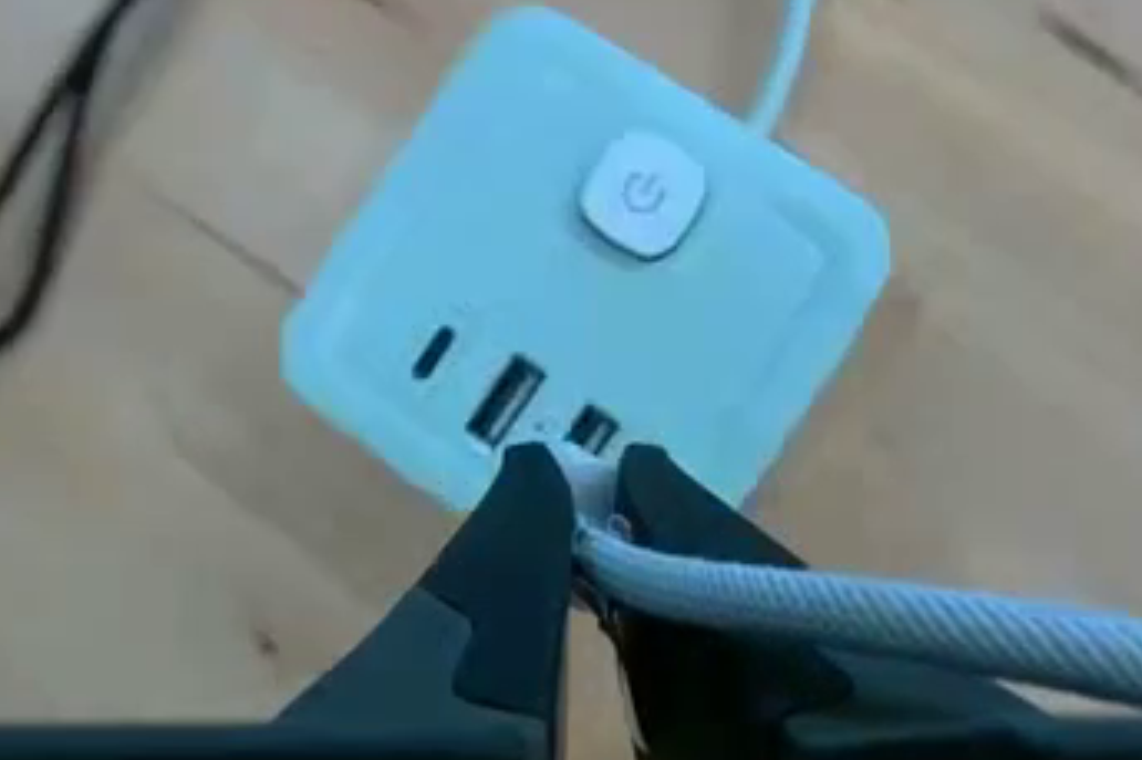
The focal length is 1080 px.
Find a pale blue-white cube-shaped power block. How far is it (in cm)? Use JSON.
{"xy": [572, 313], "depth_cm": 14.8}
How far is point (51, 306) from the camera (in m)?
0.255
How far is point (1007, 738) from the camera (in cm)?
3.9
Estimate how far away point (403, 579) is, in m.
0.236
